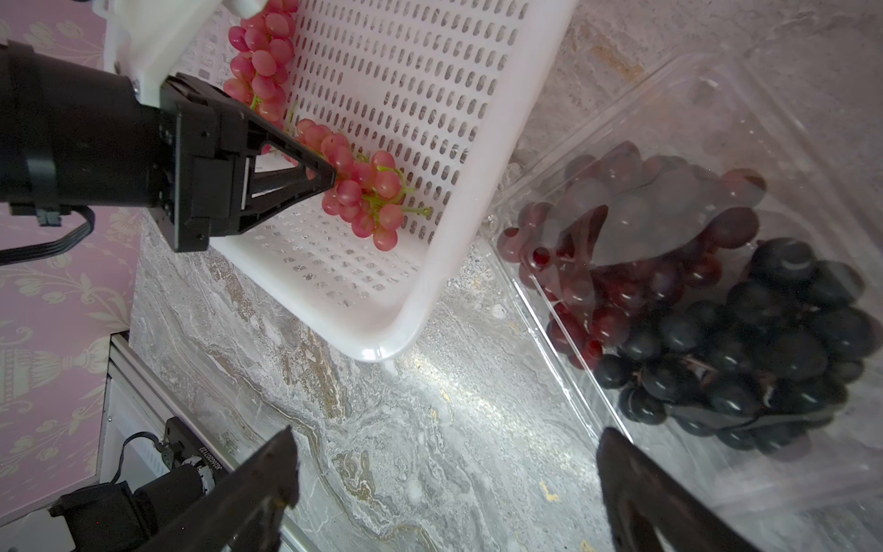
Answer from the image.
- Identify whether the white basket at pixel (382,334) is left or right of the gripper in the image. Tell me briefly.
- Pretty sure it's left.
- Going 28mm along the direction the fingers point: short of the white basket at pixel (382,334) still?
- yep
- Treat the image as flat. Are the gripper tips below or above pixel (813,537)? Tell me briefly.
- The gripper tips appear above pixel (813,537) in the image.
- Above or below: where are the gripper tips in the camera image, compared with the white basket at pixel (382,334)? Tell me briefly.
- In the camera image, the gripper tips are below the white basket at pixel (382,334).
